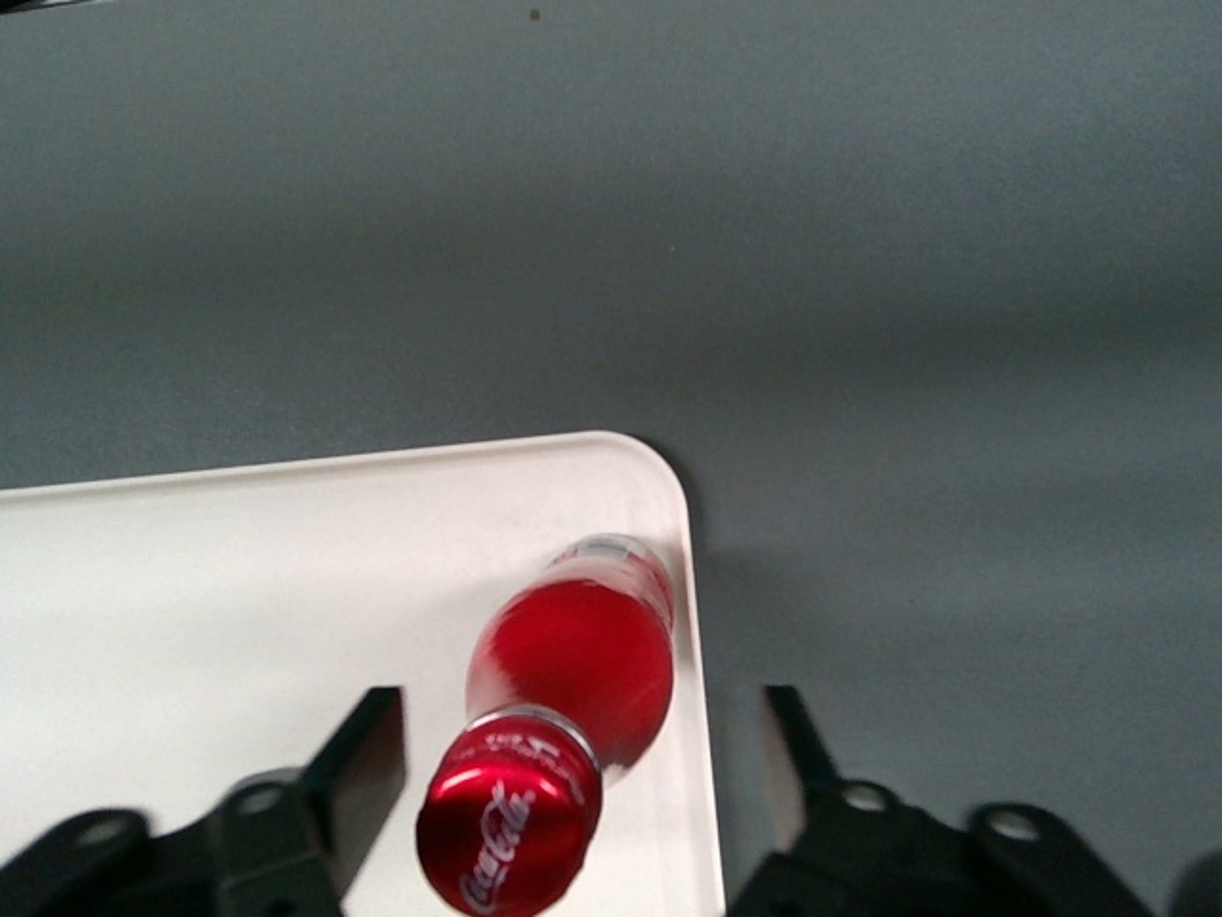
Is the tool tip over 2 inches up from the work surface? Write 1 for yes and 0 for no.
1.
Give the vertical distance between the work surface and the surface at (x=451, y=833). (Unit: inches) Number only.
7.2
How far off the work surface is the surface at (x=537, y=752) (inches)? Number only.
7.0
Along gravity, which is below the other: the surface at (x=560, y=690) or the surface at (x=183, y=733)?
surface at (x=183, y=733)
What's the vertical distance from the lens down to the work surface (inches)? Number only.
11.6
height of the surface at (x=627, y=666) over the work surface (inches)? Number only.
5.1
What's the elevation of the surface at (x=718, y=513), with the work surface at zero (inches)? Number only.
0.0
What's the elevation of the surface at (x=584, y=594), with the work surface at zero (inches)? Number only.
4.6
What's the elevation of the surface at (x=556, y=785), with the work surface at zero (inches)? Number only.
7.1
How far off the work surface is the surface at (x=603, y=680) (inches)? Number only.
5.4
